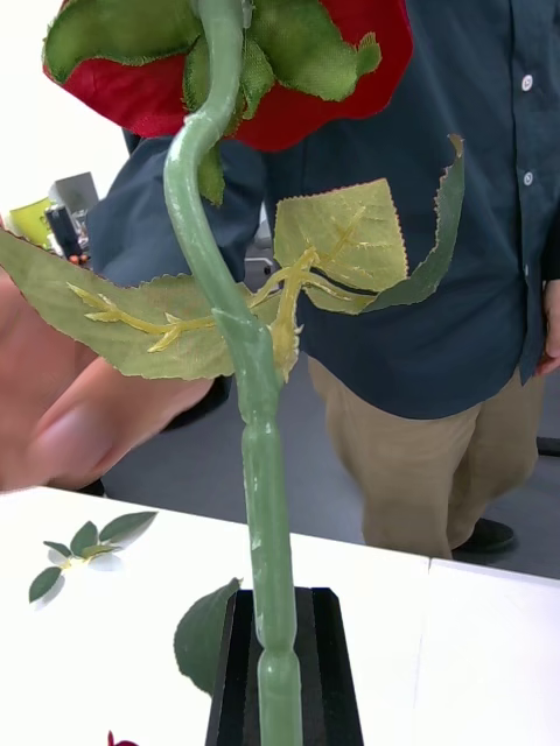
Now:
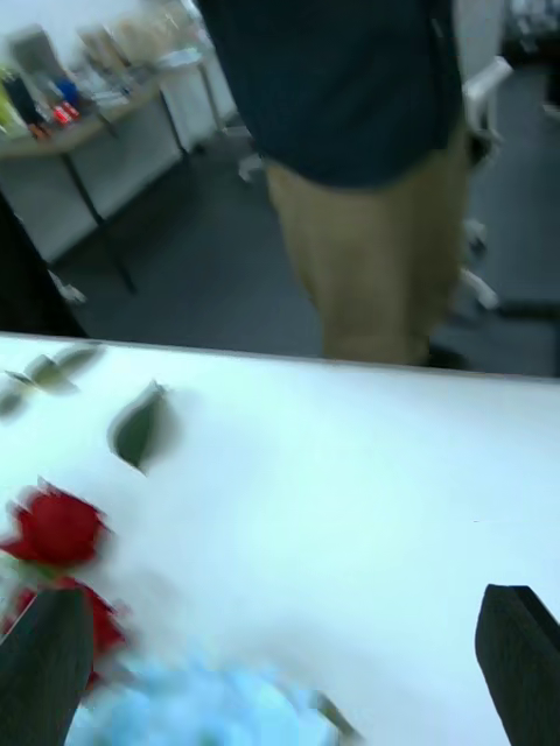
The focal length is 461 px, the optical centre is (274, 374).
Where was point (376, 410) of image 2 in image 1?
[500, 630]
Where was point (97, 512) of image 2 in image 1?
out of view
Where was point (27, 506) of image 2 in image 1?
out of view
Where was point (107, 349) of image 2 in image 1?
[157, 515]
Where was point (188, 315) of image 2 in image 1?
[203, 436]
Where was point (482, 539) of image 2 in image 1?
out of view
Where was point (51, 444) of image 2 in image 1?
[98, 647]
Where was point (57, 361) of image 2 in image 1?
[102, 528]
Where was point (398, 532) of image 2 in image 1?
out of view
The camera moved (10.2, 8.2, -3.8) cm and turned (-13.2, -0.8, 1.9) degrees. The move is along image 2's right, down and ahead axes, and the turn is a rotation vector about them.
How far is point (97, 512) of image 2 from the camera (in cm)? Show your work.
In image 1: out of view, so can't triangulate
Depth by eye ≈ 41.8 cm
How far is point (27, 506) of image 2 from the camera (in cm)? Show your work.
In image 1: out of view, so can't triangulate
Depth by eye ≈ 39.2 cm
